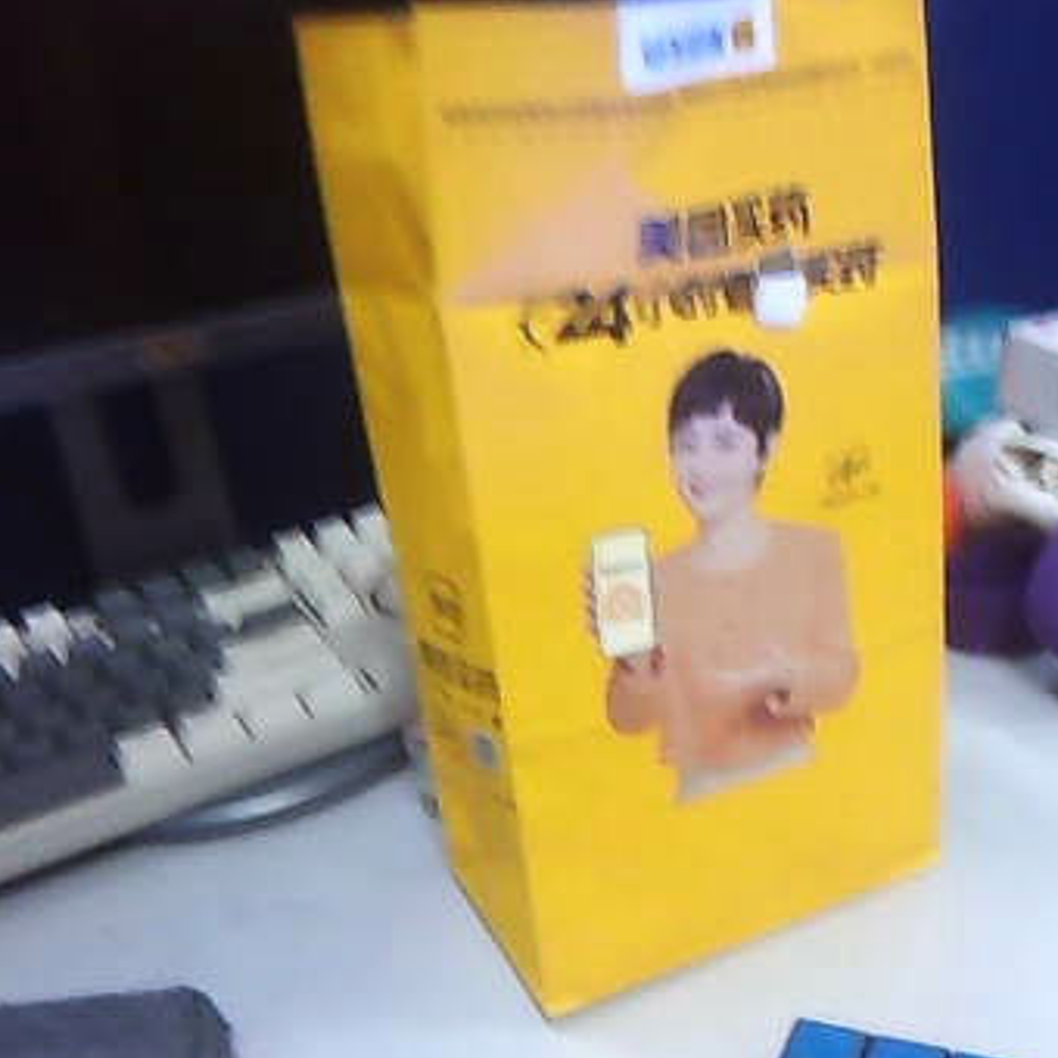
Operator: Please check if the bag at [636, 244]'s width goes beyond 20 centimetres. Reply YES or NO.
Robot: NO
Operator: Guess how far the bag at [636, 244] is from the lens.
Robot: 36.1 centimetres
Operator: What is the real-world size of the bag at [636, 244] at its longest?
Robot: 27.9 centimetres
